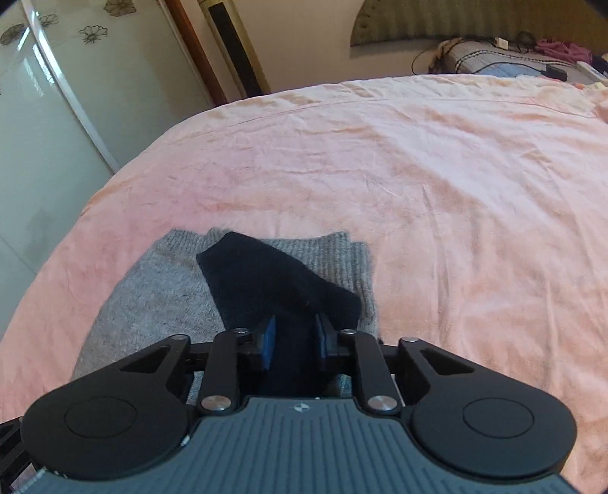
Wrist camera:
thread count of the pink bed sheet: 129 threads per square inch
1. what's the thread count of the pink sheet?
129 threads per square inch
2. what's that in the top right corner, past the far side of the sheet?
it's a small pile of cloth and other bits and pieces.
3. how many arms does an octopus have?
an octopus has eight arms.
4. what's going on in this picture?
a black gripper is reaching toward some grey and dark folded fabric lying on a bed with a pinkish sheet.
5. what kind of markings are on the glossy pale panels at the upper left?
they have dark flower-shaped designs on them.
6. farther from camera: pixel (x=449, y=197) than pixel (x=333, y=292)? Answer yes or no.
Yes
